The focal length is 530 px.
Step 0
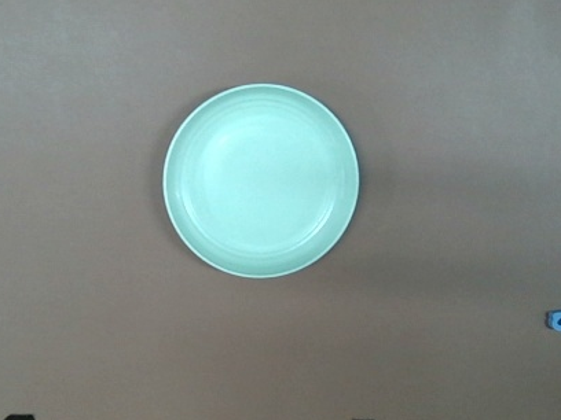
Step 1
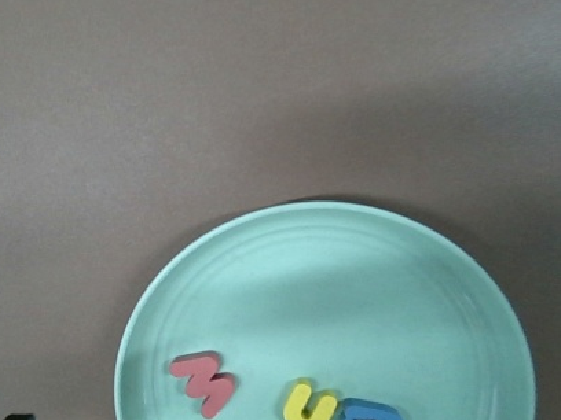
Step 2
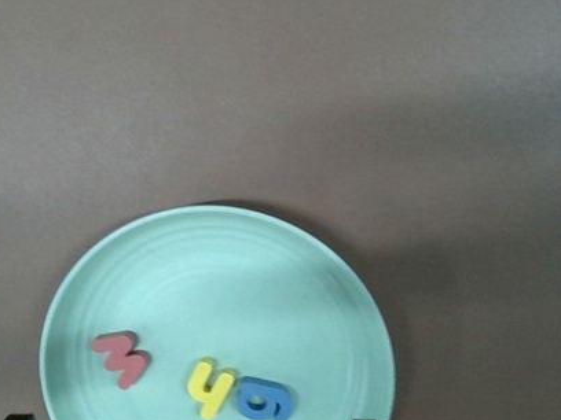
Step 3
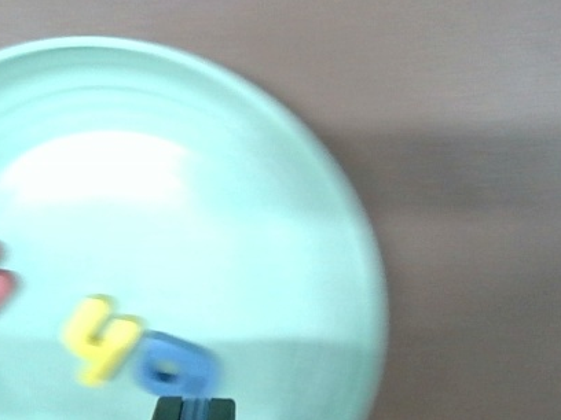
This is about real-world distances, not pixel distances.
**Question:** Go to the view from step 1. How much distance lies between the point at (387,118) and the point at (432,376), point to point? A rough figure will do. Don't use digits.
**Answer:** thirteen centimetres

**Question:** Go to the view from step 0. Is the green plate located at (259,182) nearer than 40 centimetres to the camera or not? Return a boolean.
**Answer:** false

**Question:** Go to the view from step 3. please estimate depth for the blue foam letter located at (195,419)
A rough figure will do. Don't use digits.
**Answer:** fourteen centimetres

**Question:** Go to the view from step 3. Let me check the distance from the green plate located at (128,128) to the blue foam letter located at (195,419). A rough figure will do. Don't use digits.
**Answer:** eleven centimetres

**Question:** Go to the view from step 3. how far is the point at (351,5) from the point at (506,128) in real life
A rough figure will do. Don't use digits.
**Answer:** seven centimetres

